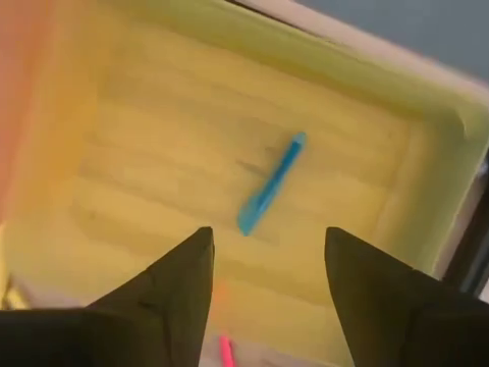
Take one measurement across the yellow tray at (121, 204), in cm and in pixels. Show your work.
Actual size ≈ 30.0 cm
Edge pixels: (29, 131), (442, 247)
Apparent size = √((442 − 29)² + (247 − 131)²) = 429 px
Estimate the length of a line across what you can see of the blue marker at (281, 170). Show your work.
Actual size ≈ 8.7 cm
Edge pixels: (240, 228), (305, 138)
Apparent size = √((305 − 240)² + (228 − 138)²) = 111 px
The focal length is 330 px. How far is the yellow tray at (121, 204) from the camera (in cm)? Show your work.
Depth = focal length × actual size / apparent size = 330 × 30.0 / 429 = 23.1 cm
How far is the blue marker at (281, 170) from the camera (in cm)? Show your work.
Depth = focal length × actual size / apparent size = 330 × 8.7 / 111 = 25.9 cm
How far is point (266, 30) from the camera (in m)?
0.19
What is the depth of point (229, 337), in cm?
27.9
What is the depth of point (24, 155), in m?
0.25
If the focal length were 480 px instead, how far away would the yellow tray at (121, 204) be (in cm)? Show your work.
Depth = focal length × actual size / apparent size = 480 × 30.0 / 429 = 33.6 cm
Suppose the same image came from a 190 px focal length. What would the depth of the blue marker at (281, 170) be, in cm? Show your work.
Depth = focal length × actual size / apparent size = 190 × 8.7 / 111 = 14.9 cm
